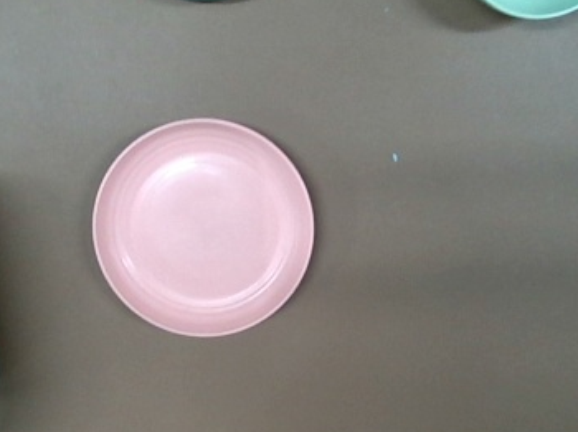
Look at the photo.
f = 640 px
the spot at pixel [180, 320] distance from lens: 594 millimetres.
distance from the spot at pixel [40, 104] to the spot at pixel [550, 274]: 495 millimetres.
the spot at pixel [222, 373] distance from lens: 617 millimetres.
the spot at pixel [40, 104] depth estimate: 565 millimetres.
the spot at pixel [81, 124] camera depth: 570 millimetres.
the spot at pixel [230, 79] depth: 574 millimetres.
